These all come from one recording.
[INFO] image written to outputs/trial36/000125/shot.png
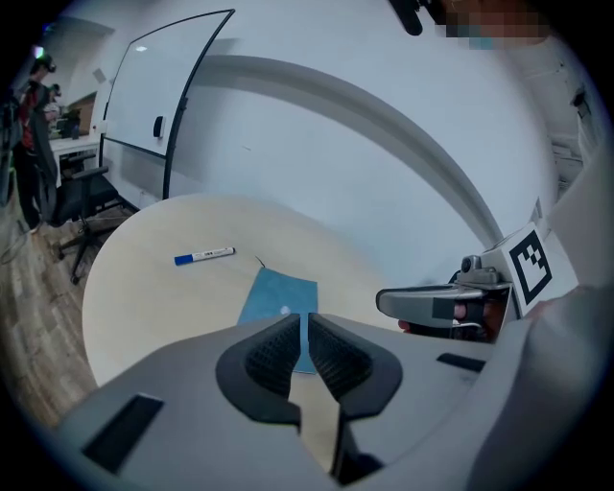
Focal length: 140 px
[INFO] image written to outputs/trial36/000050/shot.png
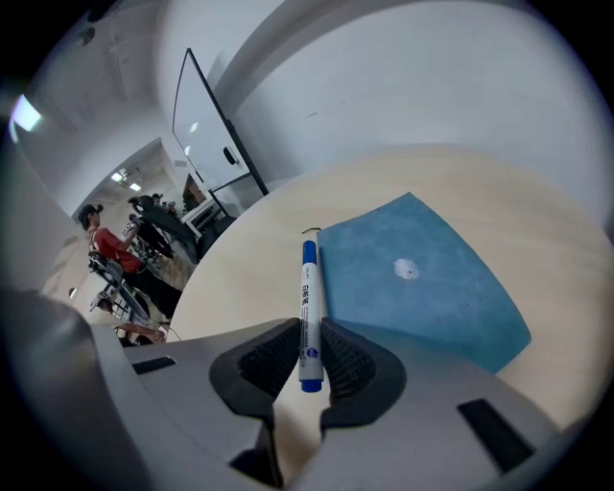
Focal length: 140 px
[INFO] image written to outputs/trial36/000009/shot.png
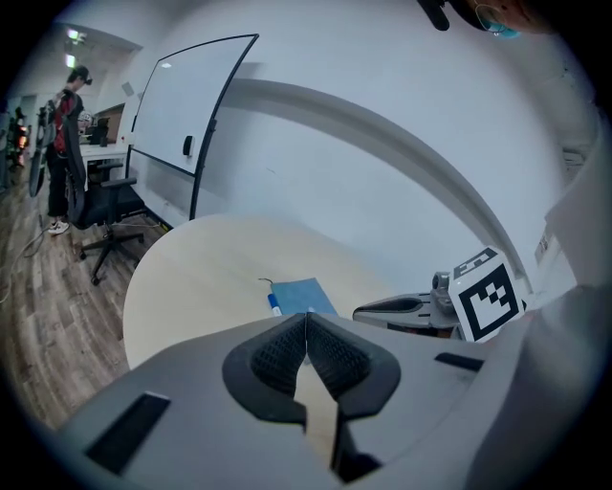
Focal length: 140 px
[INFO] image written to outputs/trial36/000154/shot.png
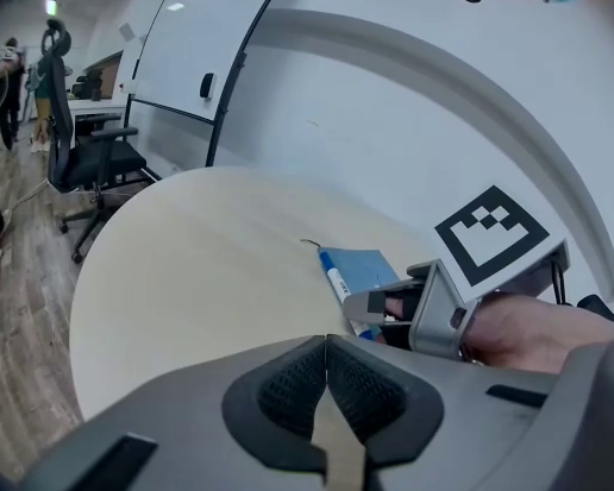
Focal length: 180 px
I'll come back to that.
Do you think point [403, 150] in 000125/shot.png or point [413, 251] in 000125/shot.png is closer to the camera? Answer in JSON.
{"result": "point [403, 150] in 000125/shot.png"}
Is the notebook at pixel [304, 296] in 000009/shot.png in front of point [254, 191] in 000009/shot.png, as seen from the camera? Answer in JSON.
{"result": true}
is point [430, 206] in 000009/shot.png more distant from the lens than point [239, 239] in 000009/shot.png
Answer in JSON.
{"result": true}
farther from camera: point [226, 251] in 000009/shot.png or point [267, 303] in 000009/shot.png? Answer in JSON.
{"result": "point [226, 251] in 000009/shot.png"}
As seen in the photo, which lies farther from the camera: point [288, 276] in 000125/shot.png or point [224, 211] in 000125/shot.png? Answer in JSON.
{"result": "point [224, 211] in 000125/shot.png"}
